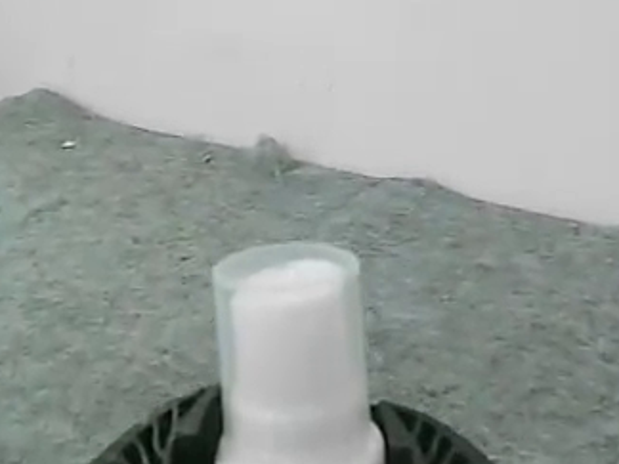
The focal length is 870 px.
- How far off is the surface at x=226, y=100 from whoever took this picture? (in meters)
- 0.50 m.
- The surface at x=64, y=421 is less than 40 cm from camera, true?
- Yes.
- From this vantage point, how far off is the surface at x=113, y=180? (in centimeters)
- Around 45 cm.
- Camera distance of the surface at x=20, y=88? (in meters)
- It's 0.61 m away.
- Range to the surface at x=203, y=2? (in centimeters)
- 47 cm.
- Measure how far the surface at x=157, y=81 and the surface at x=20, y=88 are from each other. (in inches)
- Close to 6 in.
